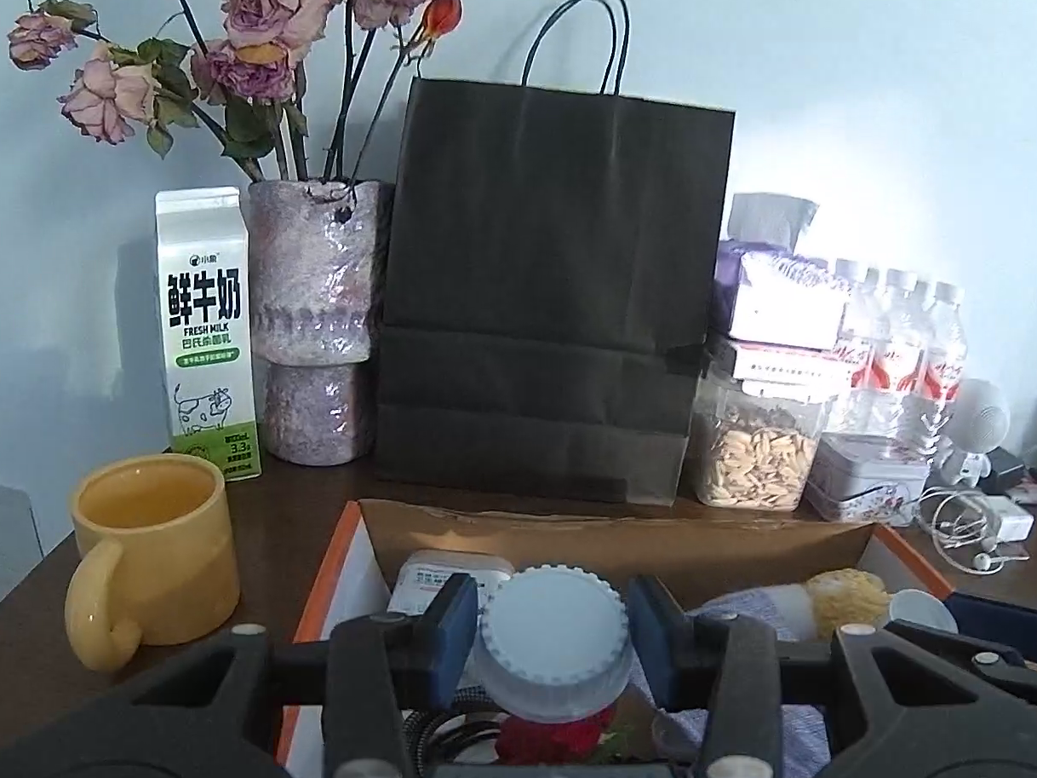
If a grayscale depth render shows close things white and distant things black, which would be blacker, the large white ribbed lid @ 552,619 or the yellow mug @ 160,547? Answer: the yellow mug
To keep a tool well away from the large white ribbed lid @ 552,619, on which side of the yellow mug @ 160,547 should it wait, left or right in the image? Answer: left
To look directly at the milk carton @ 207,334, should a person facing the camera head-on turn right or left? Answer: right
